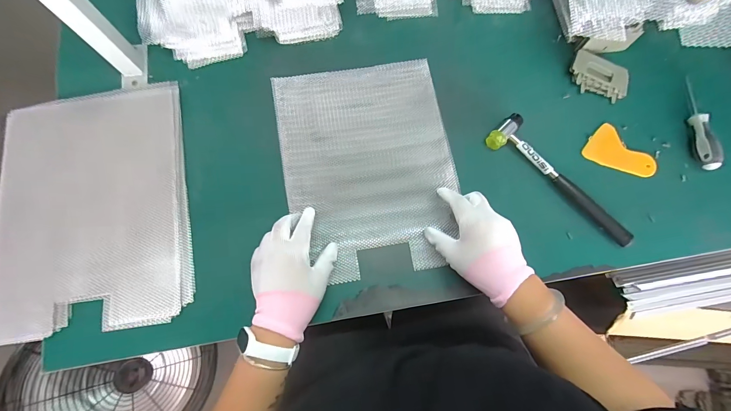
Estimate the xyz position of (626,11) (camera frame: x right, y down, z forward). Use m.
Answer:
(0.382, -0.284, 0.476)

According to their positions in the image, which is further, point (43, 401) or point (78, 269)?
point (43, 401)

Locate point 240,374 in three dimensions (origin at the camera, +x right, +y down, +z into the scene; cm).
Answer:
(-13.8, 18.6, 36.0)

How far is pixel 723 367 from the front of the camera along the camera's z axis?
89.9 centimetres

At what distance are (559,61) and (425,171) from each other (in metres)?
0.296

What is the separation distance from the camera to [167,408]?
33.09 inches

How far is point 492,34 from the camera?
1.832 ft

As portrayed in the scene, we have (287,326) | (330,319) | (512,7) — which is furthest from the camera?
(512,7)

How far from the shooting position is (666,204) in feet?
1.675

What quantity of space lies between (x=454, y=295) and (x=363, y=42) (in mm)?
437

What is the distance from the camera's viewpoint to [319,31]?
1.702 ft

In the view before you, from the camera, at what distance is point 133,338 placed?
0.432 metres

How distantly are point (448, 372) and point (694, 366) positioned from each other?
1114 mm

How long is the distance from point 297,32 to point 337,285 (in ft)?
1.308

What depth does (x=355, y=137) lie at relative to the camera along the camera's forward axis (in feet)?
1.674

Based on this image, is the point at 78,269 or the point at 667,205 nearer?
the point at 78,269

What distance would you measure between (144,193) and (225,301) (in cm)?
19.4

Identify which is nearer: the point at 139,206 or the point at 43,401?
the point at 139,206

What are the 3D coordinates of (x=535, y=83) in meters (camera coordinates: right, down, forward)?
(0.283, -0.203, 0.542)

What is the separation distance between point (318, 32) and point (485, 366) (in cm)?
51.3

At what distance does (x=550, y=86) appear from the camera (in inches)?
21.00

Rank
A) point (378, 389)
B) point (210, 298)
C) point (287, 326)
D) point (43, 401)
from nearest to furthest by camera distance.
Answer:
point (378, 389), point (287, 326), point (210, 298), point (43, 401)

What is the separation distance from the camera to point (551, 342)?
1.227 feet
